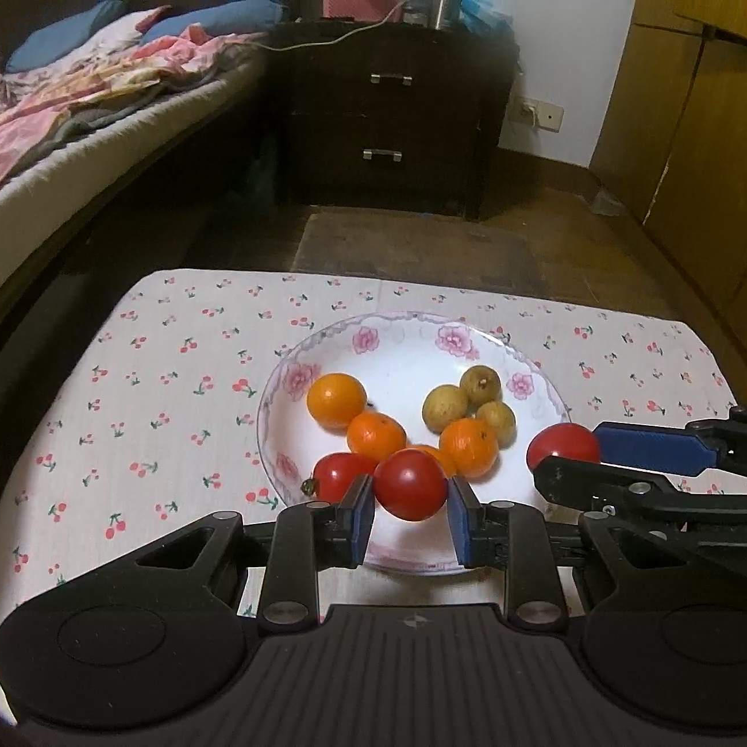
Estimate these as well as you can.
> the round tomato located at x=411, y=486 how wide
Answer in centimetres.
It measures about 2.7 centimetres.
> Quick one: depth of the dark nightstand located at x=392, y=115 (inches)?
I'd say 33.7 inches.
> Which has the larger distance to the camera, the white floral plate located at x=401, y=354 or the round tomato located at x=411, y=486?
The white floral plate is further.
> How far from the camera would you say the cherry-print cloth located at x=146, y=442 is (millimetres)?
Close to 237 millimetres.
